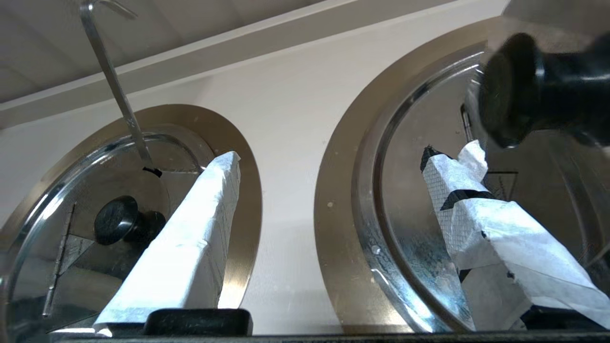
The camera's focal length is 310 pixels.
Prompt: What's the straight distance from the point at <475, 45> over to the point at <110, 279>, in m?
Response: The point at <110, 279> lies at a distance from the point at <475, 45> of about 0.31 m.

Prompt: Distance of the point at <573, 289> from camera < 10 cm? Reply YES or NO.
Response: YES

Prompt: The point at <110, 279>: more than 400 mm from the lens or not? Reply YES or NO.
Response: NO

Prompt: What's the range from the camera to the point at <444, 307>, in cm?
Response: From the lens, the point at <444, 307> is about 15 cm away.

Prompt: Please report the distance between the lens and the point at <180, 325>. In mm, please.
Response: The distance between the lens and the point at <180, 325> is 56 mm.

